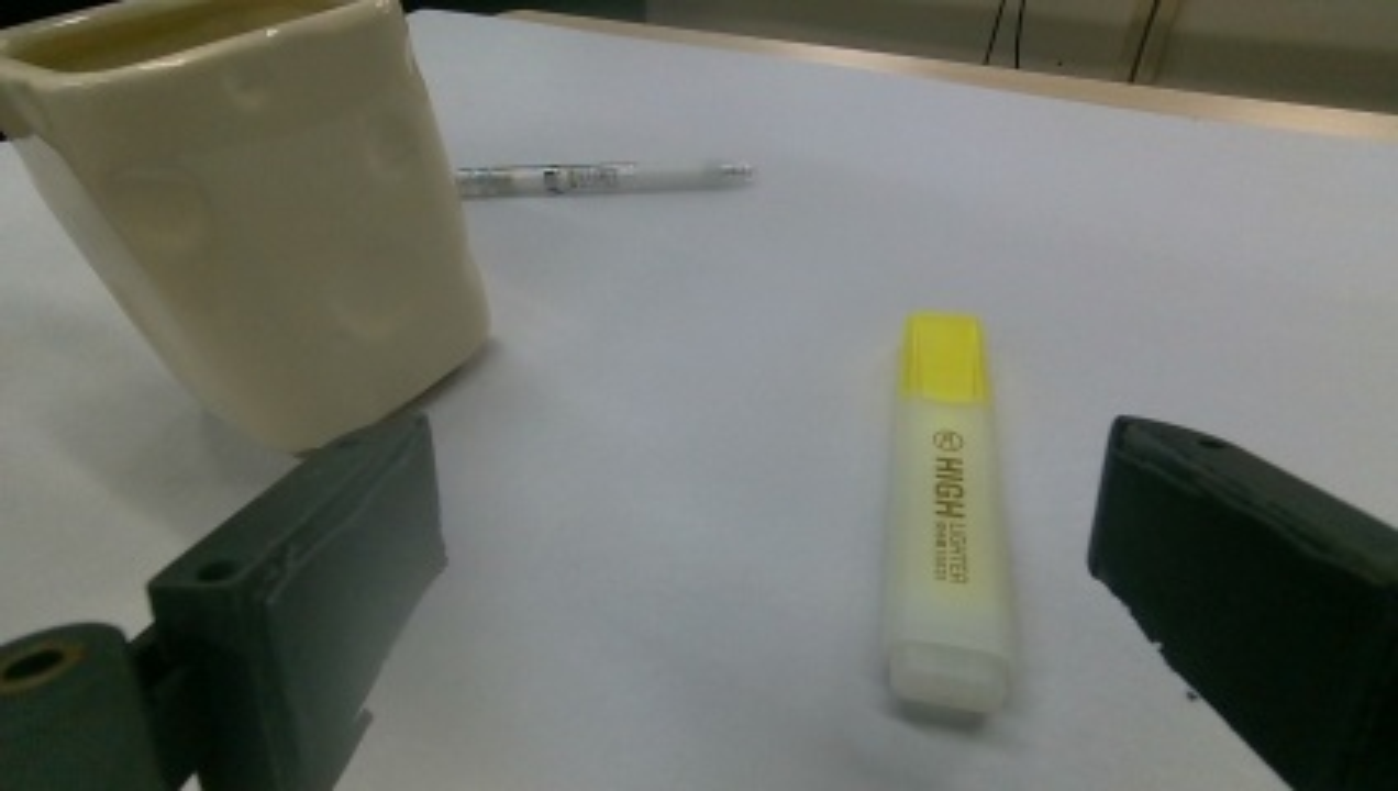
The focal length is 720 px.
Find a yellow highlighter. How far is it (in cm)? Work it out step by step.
Position in the image: (947, 502)
Edge pixels: (888, 515), (1000, 515)
Apparent size = 1000 − 888 = 112 px
Actual size ≈ 2.4 cm
Depth = focal length × actual size / apparent size = 720 × 2.4 / 112 = 15.4 cm
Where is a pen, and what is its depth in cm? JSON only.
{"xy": [601, 173], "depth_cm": 31.9}
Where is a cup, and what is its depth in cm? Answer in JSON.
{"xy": [265, 199], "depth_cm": 15.9}
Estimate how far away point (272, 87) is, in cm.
15.2
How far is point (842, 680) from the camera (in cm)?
14.6
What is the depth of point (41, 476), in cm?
20.9
